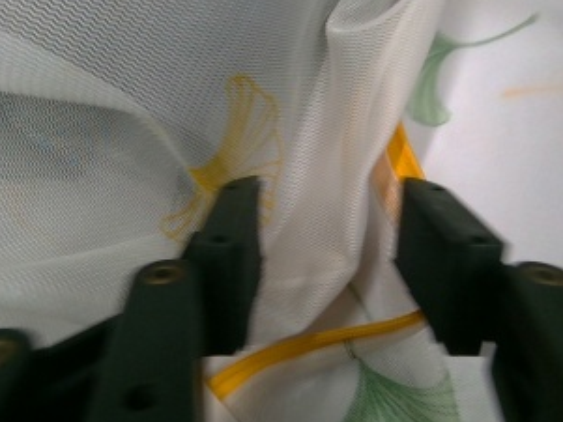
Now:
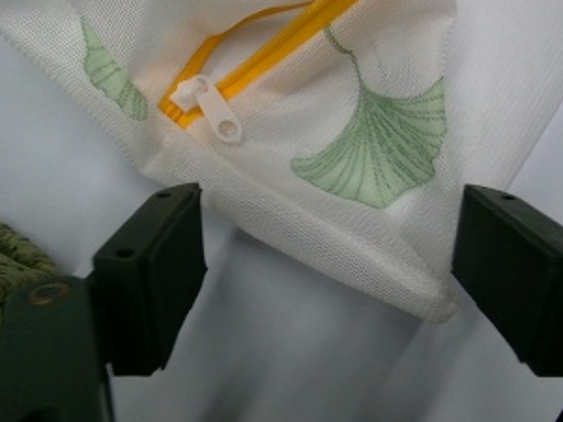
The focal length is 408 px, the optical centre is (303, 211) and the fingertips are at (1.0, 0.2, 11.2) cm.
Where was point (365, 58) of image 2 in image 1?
[371, 357]
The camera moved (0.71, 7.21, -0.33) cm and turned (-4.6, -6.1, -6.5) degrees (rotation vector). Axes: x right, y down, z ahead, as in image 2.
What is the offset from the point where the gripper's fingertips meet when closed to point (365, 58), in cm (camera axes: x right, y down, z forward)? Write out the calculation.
Match in image 1: (371, 357)
Lens distortion: small
Without the rotation = (371, 357) rotated by (4.6, 6.1, 6.5) degrees = (399, 333)
Shift in y = 333 - 58 = 275 px
Pixels from centre = 333 - 211 = 122 px
Depth = (focal length · move down - pixels from centre · move ahead) / shift = (408 · 7.21 - 122 · (-0.33)) / 275 = (2941.68 - (-40.26)) / 275 = 2981.94 / 275 = 10.8 cm
Right of the camera = (x - centre x) · depth / focal length = (365 - 303) · 10.8 / 408 = 1.6 cm
Down from the camera = (y - centre y) · depth / focal length = (58 - 211) · 10.8 / 408 = -4.0 cm
Offset = (right, down, depth) - fingertips = (1.6, -4.0, 10.8) - (1.0, 0.2, 11.2) = (0.6, -4.2, -0.4) cm
Would the fingertips close on that exact spot? no
